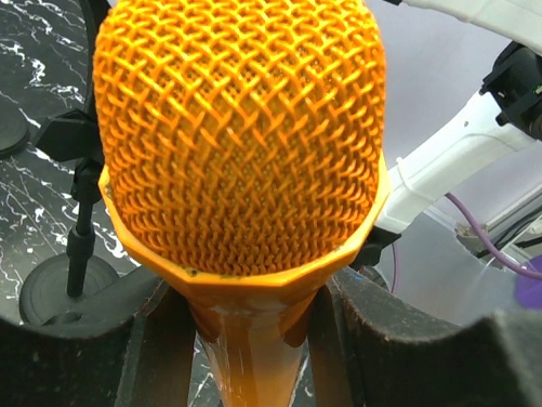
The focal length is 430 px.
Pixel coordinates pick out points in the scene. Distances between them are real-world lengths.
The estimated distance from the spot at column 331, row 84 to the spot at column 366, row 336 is 4 centimetres.
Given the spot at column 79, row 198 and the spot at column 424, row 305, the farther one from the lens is the spot at column 424, row 305.
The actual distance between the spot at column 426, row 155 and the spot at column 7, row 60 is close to 65 centimetres.
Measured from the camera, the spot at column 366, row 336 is 6 centimetres away.
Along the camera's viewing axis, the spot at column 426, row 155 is 49 centimetres out.
